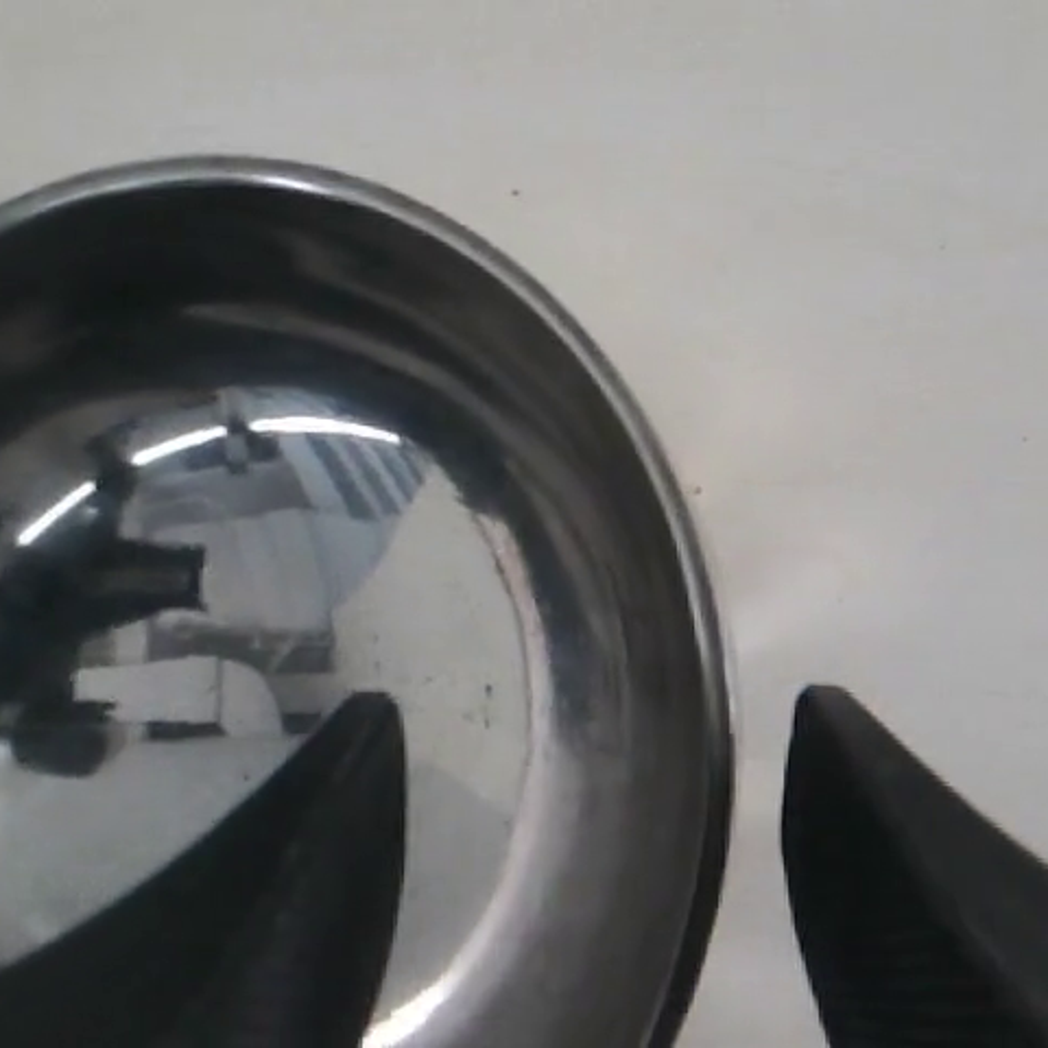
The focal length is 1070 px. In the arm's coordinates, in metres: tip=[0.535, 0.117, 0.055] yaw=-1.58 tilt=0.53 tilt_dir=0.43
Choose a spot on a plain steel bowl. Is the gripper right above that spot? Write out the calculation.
Plain steel bowl: at (520, 616)
Spot straight below the gripper: (659, 727)
Error right in the picture ≈ -0.017 m
Error up in the picture ≈ 0.016 m
Picture right, in the arm's axes = (cos(yaw), sin(yaw)) = (cos(-1.58), sin(-1.58)) = (-0.009, -1.000)
Picture up, in the arm's axes = (-sin(yaw), cos(yaw)) = (1.000, -0.009)
Move = error right × picture right + error up × picture up = -0.017 × (-0.009, -1.000) + 0.016 × (1.000, -0.009) = (0.016, 0.017) m
Target = tip + move = (0.535, 0.117) + (0.016, 0.017) = (0.551, 0.134) m
Length of the move = √(0.016² + 0.017²) = 0.023 m
Lined up (within 0.02 m)? 0.023 ≥ 0.02, so no
